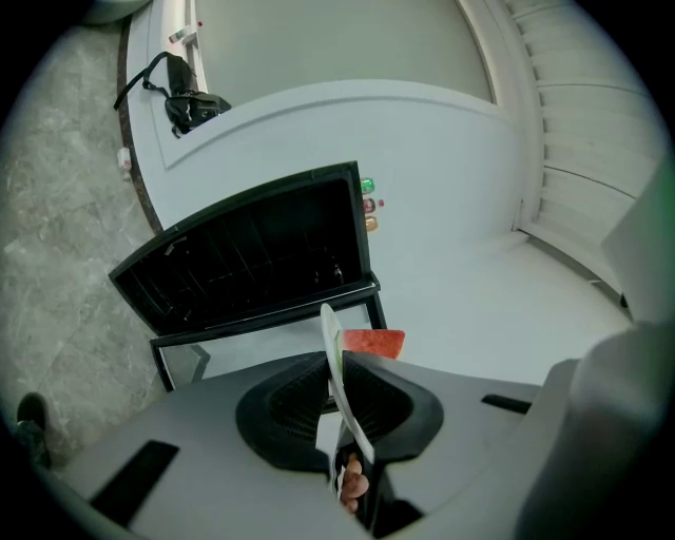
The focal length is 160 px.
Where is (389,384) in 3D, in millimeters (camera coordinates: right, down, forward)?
(24, 53, 62)

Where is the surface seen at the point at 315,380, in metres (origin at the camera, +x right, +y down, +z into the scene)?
(-0.013, 0.068, 0.086)

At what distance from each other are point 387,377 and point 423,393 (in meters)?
0.020

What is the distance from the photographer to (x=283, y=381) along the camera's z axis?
61 mm

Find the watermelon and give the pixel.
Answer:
[374,343]

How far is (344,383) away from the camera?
0.095 metres

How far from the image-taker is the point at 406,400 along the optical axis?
0.051 m

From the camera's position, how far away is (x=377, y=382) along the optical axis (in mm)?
69

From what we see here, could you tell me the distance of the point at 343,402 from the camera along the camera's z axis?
90 millimetres

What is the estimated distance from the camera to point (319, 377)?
9.0 centimetres

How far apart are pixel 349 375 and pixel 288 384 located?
0.048m

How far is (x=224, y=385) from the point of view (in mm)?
49

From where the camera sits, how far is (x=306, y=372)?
0.251 ft
